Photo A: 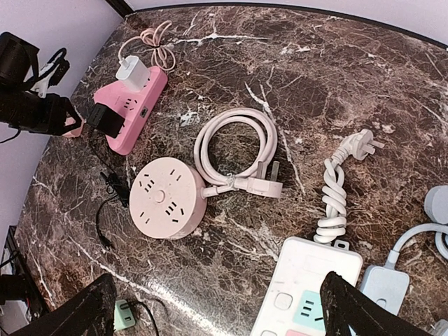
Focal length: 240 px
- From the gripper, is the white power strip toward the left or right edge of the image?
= right
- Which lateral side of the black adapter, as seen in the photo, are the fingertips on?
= right
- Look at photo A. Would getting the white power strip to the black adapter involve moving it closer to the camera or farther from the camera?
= farther
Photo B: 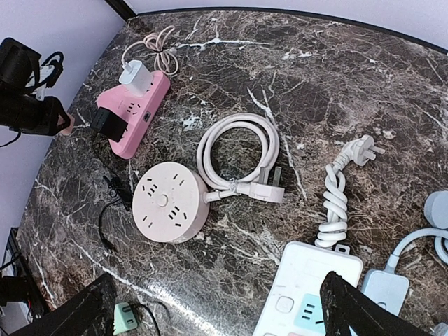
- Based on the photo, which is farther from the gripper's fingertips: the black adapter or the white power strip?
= black adapter
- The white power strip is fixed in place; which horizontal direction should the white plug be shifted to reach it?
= right
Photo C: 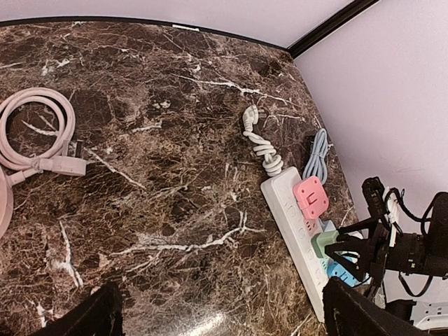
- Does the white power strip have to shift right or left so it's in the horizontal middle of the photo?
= left
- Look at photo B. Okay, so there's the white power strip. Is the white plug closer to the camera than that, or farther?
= farther
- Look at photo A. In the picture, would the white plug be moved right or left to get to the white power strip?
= right
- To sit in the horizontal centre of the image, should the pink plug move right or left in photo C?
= left
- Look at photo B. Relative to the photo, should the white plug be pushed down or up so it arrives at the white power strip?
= down
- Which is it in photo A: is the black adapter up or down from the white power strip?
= up
